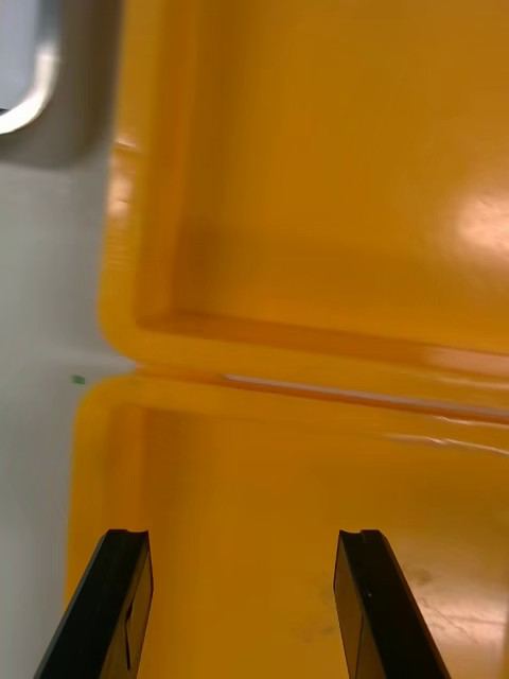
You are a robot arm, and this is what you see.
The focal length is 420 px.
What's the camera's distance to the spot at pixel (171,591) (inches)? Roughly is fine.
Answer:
11
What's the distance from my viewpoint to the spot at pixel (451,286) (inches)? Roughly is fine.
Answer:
10
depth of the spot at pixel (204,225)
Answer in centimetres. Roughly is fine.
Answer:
25
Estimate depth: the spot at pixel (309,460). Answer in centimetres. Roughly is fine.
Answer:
26
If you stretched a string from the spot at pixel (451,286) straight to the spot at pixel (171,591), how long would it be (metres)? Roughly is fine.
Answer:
0.26
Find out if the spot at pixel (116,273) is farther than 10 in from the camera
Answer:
No
